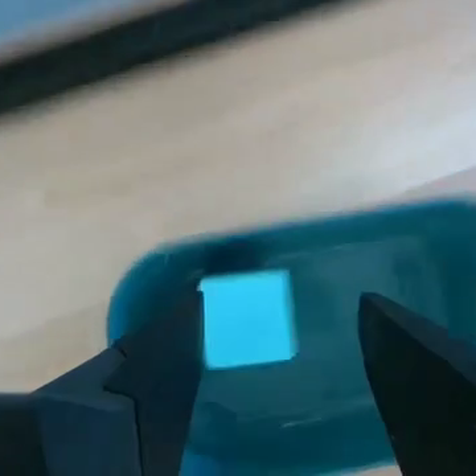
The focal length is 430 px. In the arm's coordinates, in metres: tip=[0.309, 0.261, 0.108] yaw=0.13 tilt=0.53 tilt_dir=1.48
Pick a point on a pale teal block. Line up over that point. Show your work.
Pale teal block: pixel (247, 317)
Where the gripper would land: (249, 315)
Gap right in the picture ≈ -0.001 m
Gap up in the picture ≈ -0.001 m
Picture right, in the arm's axes = (cos(yaw), sin(yaw)) = (cos(0.13), sin(0.13)) = (0.992, 0.130)
Picture up, in the arm's axes = (-sin(yaw), cos(yaw)) = (-0.130, 0.992)
Move = gap right * picture right + gap up * picture up = -0.001 * (0.992, 0.130) + (-0.001) * (-0.130, 0.992) = (-0.001, -0.001) m
New position = tip + move = (0.309, 0.261) + (-0.001, -0.001) = (0.308, 0.260) m
Length of the move = sqrt((-0.001)^2 + (-0.001)^2) = 0.001 m
Lined up already (within 0.02 m)? 0.001 < 0.02, so yes
